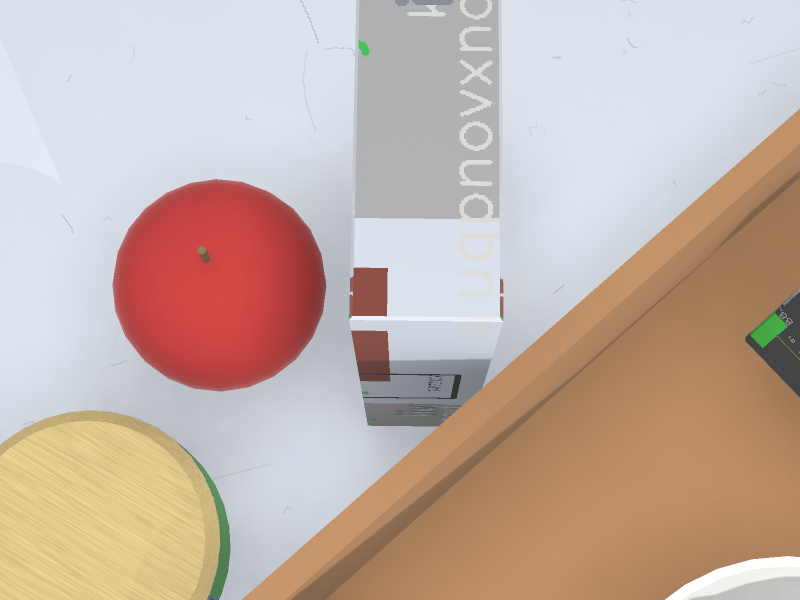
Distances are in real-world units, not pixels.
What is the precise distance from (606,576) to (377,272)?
0.19 meters

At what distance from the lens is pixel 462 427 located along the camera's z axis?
1.124 feet

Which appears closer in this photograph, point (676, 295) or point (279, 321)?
point (279, 321)

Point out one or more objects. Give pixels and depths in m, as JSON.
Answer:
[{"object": "box", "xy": [426, 205], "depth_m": 0.313}]

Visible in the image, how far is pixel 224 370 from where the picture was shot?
1.384 ft

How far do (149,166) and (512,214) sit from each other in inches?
5.17

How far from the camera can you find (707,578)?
40.6 cm

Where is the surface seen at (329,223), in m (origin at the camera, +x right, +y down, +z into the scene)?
(-0.025, -0.027, 0.481)

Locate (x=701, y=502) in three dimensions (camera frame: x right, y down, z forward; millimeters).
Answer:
(101, 68, 454)

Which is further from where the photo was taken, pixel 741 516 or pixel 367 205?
pixel 741 516

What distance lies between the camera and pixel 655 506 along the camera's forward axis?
1.489ft

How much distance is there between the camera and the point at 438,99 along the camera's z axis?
31.9 cm

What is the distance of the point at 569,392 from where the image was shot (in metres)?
0.46

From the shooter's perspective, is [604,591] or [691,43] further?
[691,43]

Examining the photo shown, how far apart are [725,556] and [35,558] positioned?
223 mm

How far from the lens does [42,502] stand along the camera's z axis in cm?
42.3

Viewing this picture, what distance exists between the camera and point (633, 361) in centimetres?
46.6

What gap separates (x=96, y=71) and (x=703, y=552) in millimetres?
274
